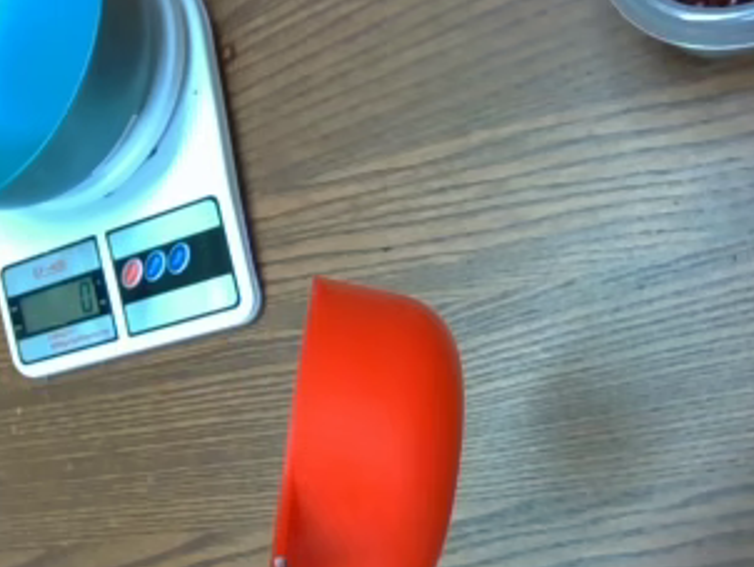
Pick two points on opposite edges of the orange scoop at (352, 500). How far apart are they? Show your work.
Actual span ~ 2.8 cm
Edge pixels: (282, 491), (451, 515)
Span in the image = sqrt((451 - 282)**2 + (515 - 491)**2) = 171 px
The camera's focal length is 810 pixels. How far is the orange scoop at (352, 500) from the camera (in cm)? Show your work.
Depth = focal length * actual span / span in the image = 810 * 2.8 / 171 = 13.3 cm
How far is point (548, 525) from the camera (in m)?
0.339
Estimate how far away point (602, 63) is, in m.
0.337
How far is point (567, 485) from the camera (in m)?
0.336
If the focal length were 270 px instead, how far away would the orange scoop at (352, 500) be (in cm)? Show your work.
Depth = focal length * actual span / span in the image = 270 * 2.8 / 171 = 4.4 cm
